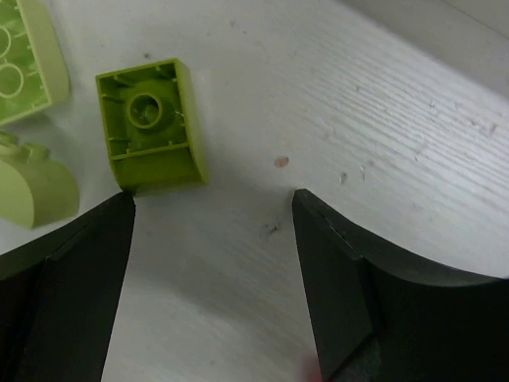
For horizontal centring in the image, the darker square brick located at column 151, row 122 has to move to the right.
Taking the pale curved-top brick located at column 4, row 178 as reference, the darker square brick located at column 151, row 122 appears on the right side in the photo.
The side of the image the darker square brick located at column 151, row 122 must move toward to reach the paler two-tube brick located at column 9, row 58 is the left.
Toward the pale curved-top brick located at column 4, row 178, the paler two-tube brick located at column 9, row 58 must move in the image in this vertical direction: down.
Along the image's vertical axis, the paler two-tube brick located at column 9, row 58 is displaced from the darker square brick located at column 151, row 122 in this direction: up.
